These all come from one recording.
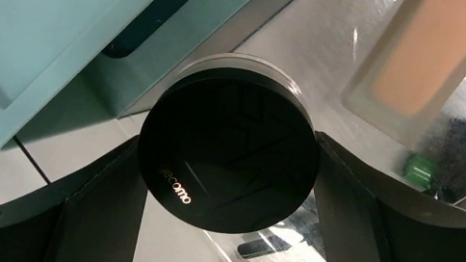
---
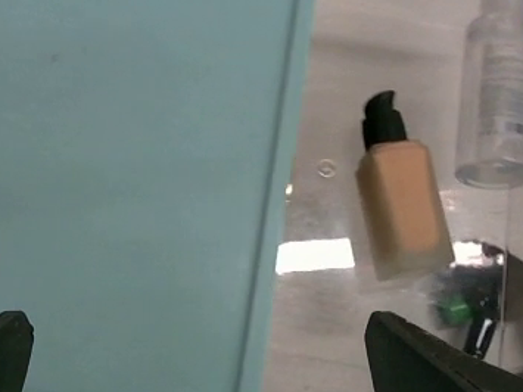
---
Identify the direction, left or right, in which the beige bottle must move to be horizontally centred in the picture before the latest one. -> Left.
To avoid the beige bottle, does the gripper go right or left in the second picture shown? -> Left.
